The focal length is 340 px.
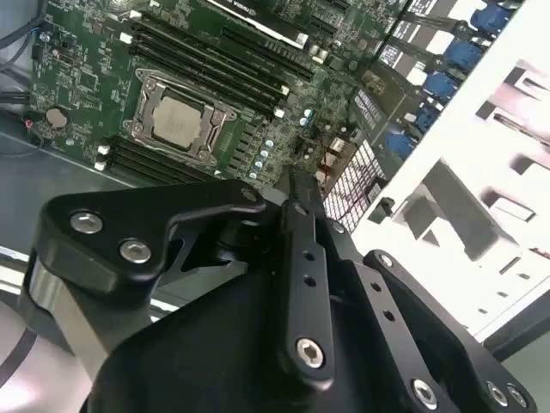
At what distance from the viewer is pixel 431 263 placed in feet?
1.495

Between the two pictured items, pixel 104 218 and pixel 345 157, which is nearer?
pixel 104 218

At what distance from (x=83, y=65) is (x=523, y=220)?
1.645 feet

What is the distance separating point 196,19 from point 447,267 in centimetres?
42.3

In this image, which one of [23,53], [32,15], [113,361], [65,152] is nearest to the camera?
[113,361]

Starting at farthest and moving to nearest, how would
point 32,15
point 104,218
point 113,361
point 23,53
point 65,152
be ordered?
1. point 65,152
2. point 23,53
3. point 32,15
4. point 104,218
5. point 113,361

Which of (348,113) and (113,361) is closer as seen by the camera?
(113,361)

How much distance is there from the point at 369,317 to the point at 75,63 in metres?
0.353

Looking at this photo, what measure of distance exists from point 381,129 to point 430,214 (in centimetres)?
18.5

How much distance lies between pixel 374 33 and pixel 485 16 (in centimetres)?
12.6

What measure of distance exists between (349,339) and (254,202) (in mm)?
53

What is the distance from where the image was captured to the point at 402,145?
219mm

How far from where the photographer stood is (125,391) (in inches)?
2.05

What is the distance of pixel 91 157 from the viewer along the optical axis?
0.369 metres

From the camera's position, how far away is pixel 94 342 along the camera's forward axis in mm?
66

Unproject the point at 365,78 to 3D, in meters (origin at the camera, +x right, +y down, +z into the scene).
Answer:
(0.075, -0.102, 0.278)

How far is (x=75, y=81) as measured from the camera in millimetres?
326

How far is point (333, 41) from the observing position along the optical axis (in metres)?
0.300

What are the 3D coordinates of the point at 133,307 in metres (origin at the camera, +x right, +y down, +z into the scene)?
(-0.031, 0.023, 0.074)

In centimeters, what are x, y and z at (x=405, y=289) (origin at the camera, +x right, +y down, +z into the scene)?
(4.2, 2.8, 10.9)

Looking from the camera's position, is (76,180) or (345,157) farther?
(76,180)

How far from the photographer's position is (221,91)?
32.6cm

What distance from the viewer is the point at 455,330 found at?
3.74 inches
